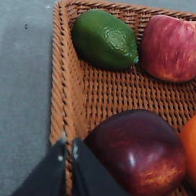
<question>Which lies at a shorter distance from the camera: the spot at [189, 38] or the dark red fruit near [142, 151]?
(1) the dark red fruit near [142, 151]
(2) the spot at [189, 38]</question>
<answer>(1)</answer>
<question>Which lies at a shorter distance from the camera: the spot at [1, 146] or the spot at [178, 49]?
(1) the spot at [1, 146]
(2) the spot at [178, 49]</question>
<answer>(1)</answer>
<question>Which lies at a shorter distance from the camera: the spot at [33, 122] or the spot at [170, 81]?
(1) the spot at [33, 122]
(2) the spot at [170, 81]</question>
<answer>(1)</answer>
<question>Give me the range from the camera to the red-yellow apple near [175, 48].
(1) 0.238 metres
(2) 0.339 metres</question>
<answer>(2)</answer>
